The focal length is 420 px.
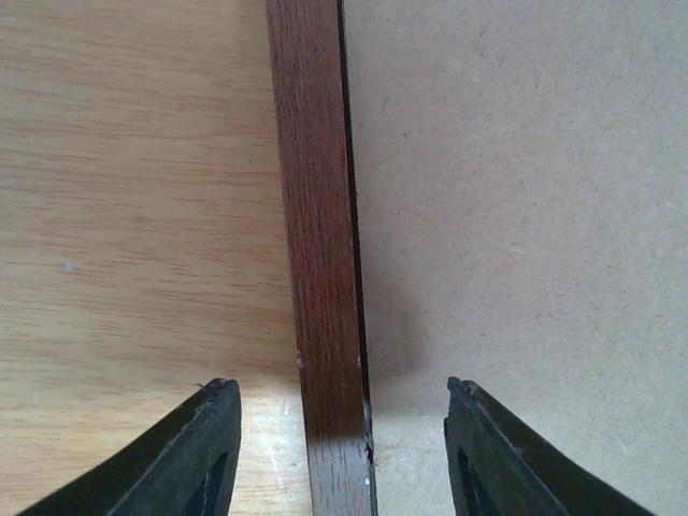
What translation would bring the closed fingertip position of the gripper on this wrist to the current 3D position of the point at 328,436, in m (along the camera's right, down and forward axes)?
(-0.004, 0.012, 0.010)

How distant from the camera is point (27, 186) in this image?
102 millimetres

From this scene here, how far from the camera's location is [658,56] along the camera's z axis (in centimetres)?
10.9

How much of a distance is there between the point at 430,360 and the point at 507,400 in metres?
0.026

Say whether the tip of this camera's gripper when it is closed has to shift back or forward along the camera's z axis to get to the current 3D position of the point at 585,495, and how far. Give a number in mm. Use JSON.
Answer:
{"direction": "back", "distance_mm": 42}

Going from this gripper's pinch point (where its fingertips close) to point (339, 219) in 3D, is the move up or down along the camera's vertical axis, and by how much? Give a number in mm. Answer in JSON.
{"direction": "up", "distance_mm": 42}

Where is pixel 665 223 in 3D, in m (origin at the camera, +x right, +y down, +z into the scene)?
(0.090, -0.009, 0.115)

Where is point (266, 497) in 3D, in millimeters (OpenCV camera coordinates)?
(-21, 70, 120)

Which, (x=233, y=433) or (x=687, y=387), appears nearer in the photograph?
(x=233, y=433)

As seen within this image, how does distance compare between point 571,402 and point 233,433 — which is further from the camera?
point 571,402

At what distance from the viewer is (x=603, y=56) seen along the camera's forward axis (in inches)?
4.22

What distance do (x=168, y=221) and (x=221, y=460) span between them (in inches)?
2.29

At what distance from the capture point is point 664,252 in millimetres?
116

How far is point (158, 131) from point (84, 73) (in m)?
0.021

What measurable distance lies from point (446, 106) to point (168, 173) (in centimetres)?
7.2

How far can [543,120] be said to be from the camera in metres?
0.108

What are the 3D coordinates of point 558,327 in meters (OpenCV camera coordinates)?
(0.060, 0.020, 0.115)

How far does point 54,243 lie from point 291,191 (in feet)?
0.205

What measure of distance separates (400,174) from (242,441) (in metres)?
0.085

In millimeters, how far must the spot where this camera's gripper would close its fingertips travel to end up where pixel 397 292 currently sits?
32

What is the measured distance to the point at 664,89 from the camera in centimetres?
11.0

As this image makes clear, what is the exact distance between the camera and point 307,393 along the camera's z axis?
103 mm

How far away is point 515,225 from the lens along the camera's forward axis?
0.110 meters

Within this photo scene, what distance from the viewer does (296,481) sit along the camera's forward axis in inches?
4.73
